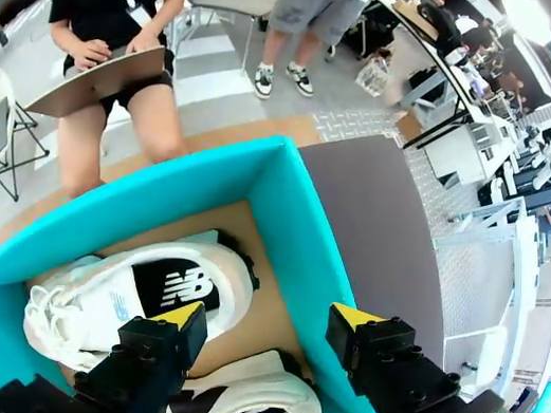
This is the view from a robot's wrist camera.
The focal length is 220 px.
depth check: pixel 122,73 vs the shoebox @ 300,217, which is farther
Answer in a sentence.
The farther one is pixel 122,73.

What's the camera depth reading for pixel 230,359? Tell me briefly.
Close to 8 inches.

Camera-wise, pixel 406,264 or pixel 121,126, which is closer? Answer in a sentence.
That would be pixel 406,264.

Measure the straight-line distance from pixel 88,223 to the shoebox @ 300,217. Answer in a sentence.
The distance is about 6 inches.

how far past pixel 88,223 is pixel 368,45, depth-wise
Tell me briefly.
Around 58 inches deeper.

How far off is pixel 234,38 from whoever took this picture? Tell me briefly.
Maybe 52 inches.

